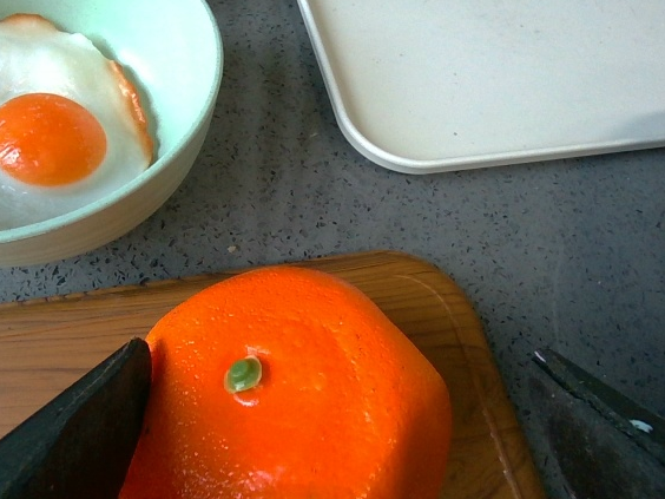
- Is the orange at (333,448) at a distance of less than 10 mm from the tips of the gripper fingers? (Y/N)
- N
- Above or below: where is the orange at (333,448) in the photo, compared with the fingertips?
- below
